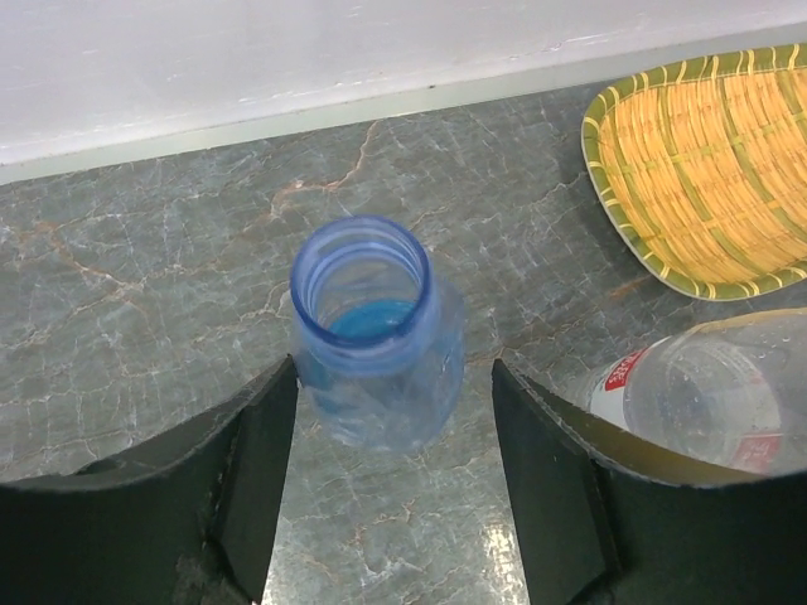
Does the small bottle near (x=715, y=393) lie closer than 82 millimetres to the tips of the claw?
No.
